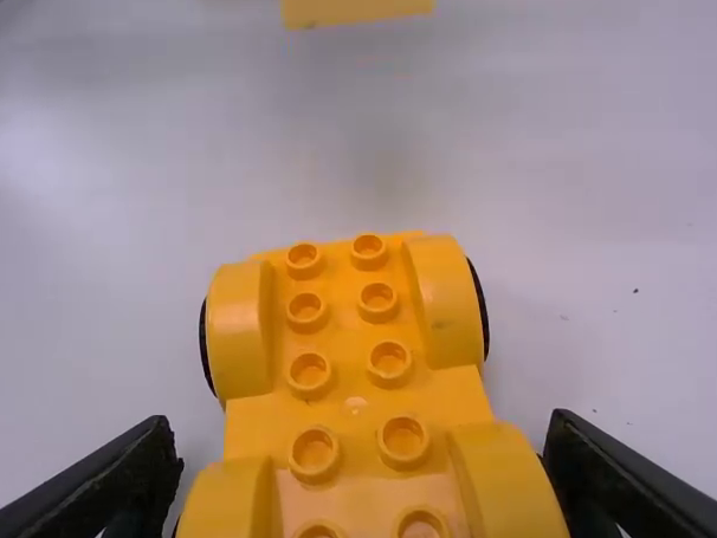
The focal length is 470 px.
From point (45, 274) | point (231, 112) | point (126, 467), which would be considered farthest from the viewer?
point (231, 112)

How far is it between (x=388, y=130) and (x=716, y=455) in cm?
15.1

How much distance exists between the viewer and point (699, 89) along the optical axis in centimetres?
19.4

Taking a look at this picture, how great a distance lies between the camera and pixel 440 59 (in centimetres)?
23.5

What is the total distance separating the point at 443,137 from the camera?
0.613 feet

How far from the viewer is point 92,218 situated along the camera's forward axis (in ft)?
0.563

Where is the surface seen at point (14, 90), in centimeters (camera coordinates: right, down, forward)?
(-19.4, -10.1, 25.8)

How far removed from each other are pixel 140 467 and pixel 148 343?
0.182 feet

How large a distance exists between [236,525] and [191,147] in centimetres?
17.1

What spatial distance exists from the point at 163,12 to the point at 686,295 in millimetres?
360

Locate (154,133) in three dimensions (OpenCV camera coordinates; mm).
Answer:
(-94, -62, 211)

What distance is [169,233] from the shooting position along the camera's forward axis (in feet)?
0.531

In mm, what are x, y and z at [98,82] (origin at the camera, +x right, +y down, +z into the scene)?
(-145, -104, 256)

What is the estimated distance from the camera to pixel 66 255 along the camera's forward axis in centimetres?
15.9

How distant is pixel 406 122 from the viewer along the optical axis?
0.647ft

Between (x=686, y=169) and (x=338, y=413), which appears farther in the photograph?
(x=686, y=169)

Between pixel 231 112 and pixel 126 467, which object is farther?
pixel 231 112

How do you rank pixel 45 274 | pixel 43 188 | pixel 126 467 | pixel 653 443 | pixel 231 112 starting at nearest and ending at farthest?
pixel 126 467
pixel 653 443
pixel 45 274
pixel 43 188
pixel 231 112

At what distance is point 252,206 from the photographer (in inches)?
6.59

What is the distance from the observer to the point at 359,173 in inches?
6.89

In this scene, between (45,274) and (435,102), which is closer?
(45,274)

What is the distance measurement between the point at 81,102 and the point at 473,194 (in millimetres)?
211
